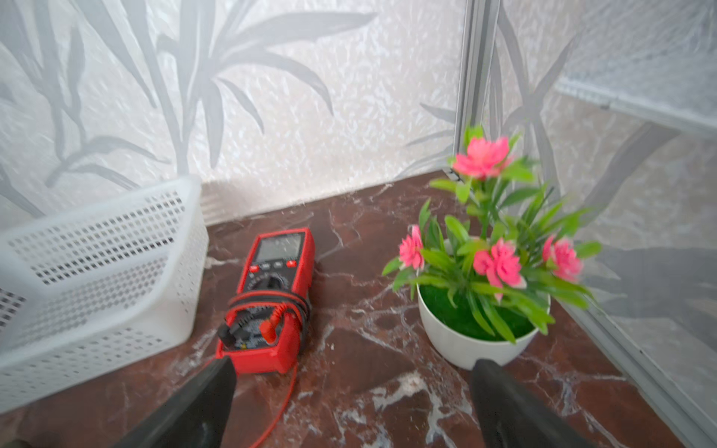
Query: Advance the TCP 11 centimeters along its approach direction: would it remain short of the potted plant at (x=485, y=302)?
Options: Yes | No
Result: No
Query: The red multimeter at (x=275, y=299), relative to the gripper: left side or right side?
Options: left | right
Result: left
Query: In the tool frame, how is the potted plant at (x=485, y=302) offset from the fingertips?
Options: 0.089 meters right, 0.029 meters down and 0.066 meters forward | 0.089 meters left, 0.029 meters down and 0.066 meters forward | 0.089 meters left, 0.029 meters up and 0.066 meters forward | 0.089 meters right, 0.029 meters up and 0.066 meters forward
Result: 0.089 meters right, 0.029 meters down and 0.066 meters forward
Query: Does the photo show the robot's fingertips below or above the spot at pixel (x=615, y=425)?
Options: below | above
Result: above
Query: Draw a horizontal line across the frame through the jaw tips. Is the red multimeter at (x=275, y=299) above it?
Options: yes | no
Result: yes
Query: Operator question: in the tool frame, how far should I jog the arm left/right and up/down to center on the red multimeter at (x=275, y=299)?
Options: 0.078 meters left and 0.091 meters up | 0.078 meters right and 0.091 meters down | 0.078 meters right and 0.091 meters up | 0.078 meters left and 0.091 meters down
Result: 0.078 meters left and 0.091 meters down
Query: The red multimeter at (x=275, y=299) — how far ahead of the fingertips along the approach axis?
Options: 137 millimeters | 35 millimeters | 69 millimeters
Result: 137 millimeters
